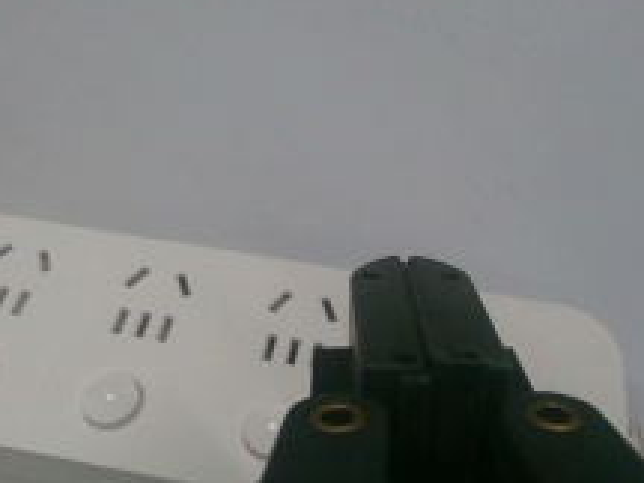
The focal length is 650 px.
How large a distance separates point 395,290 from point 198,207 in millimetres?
142

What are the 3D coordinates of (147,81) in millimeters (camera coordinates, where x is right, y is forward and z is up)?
(-73, 277, 67)

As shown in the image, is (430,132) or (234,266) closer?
(234,266)

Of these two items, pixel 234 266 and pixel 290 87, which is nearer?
pixel 234 266

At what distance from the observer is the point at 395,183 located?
0.804ft

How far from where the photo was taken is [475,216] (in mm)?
237

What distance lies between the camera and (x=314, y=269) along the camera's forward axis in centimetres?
18.5

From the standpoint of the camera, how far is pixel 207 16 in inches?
11.94

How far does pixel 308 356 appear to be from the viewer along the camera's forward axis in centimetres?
16.9

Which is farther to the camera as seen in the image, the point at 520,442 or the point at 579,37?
the point at 579,37

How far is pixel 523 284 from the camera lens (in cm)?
21.9

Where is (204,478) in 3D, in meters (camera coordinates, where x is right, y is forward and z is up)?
(-0.028, 0.151, -0.056)

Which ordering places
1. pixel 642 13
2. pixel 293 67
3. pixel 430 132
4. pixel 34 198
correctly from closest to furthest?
pixel 34 198 < pixel 430 132 < pixel 293 67 < pixel 642 13

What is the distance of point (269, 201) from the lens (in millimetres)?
240

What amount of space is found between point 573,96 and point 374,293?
0.678ft

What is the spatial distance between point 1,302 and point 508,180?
177 millimetres

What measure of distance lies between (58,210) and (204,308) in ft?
0.300

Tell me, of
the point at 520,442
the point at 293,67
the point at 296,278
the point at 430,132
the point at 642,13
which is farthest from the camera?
the point at 642,13

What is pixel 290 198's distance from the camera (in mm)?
240

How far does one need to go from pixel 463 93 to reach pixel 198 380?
172 millimetres

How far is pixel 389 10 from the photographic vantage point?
307mm

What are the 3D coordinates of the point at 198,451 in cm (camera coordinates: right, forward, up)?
(-3.0, 15.5, -5.1)

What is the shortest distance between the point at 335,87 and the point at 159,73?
0.075 meters
